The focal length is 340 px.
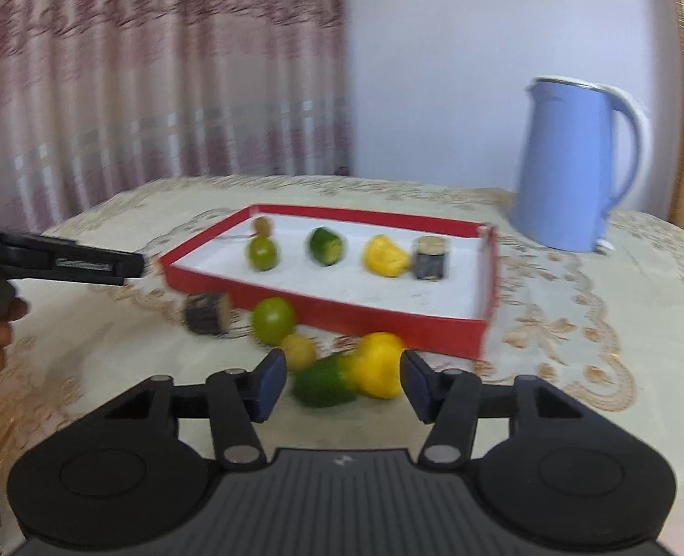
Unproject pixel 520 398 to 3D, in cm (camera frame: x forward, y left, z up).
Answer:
(7.3, -4.4, -3.0)

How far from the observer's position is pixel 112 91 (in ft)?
2.42

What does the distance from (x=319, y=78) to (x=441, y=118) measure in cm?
51.9

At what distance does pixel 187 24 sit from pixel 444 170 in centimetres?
105.9

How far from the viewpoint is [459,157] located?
1.12 m

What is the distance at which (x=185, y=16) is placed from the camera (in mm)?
782

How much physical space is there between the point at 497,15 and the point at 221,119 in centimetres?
97.4

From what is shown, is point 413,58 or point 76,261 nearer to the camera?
point 76,261

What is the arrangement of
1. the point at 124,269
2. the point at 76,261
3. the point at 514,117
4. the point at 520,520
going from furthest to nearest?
1. the point at 514,117
2. the point at 124,269
3. the point at 76,261
4. the point at 520,520

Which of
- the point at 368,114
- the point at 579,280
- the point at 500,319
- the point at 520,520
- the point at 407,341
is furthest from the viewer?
the point at 368,114

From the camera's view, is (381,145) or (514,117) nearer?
(514,117)

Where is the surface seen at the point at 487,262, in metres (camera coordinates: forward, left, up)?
(0.330, -0.149, 0.016)

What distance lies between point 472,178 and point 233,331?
1086mm

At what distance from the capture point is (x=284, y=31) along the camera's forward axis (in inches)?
41.01

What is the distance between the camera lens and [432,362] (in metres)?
0.23

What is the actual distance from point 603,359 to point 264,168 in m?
1.19

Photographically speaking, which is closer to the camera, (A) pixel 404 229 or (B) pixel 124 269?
(B) pixel 124 269

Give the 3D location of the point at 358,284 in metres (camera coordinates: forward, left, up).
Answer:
(0.328, -0.016, -0.006)

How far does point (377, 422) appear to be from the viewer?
0.19m

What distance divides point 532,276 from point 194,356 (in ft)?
1.11

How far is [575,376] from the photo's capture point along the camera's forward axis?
8.09 inches

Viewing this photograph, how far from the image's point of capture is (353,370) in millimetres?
196

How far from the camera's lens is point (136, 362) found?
0.769 feet
